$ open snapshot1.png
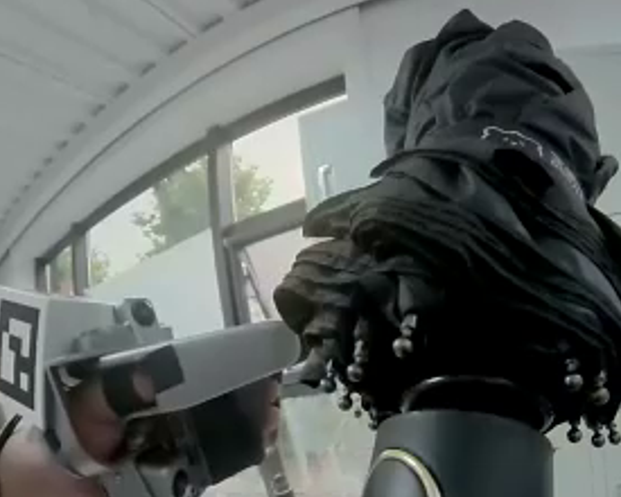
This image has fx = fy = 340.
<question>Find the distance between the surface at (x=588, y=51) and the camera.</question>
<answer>2.1 ft</answer>
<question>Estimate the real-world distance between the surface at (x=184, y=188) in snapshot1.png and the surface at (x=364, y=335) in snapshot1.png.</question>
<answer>7.9 ft</answer>
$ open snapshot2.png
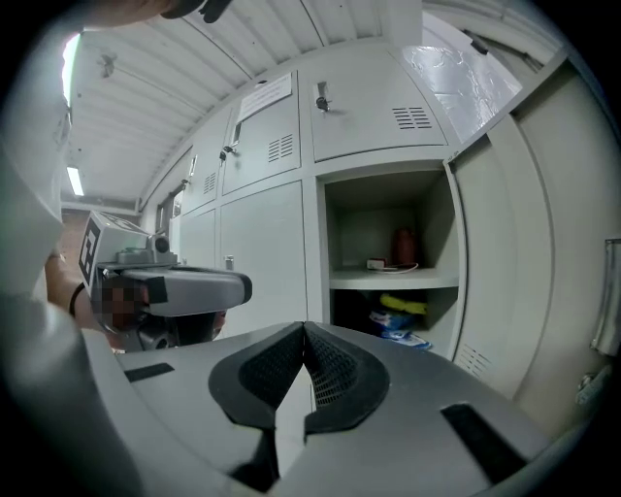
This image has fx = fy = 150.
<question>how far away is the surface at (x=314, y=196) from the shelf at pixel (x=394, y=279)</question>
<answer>0.7 ft</answer>
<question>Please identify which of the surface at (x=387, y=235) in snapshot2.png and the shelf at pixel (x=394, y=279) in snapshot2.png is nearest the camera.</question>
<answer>The shelf at pixel (x=394, y=279) in snapshot2.png</answer>
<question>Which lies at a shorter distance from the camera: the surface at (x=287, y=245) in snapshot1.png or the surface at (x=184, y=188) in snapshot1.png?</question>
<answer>The surface at (x=287, y=245) in snapshot1.png</answer>
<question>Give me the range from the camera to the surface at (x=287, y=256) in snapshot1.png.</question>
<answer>6.2 ft</answer>
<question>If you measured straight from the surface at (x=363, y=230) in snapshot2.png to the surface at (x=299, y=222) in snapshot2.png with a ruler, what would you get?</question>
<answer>1.3 ft</answer>
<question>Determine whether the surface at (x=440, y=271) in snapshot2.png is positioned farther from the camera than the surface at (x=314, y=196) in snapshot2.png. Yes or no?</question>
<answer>Yes</answer>
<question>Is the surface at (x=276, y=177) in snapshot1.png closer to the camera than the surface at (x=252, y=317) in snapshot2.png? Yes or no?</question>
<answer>No</answer>
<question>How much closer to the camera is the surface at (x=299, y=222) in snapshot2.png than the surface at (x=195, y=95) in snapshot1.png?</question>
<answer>5.6 ft</answer>
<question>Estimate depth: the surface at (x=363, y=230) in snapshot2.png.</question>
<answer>2.0 ft</answer>
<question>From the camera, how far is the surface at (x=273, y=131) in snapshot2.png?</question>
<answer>1.1 ft</answer>
